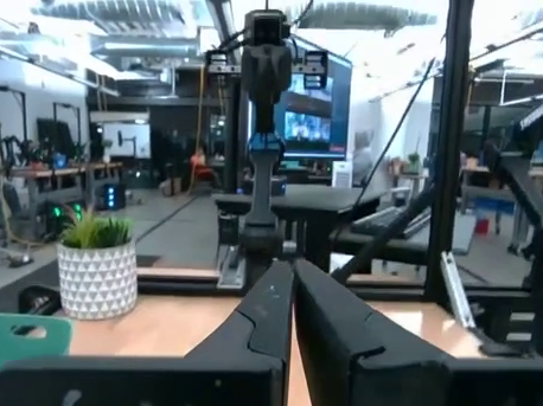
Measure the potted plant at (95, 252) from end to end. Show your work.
Real size ~ 17.9 cm
Edges: (94, 214), (99, 318)
Size in pixels = sqrt((99 - 94)**2 + (318 - 214)**2) = 104 px
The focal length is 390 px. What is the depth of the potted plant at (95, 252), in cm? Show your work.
Depth = focal length * real size / size in pixels = 390 * 17.9 / 104 = 67.1 cm
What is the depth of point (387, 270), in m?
1.009
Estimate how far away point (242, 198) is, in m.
1.254
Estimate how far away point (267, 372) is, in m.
0.035
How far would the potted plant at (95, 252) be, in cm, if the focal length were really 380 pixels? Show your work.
Depth = focal length * real size / size in pixels = 380 * 17.9 / 104 = 65.4 cm
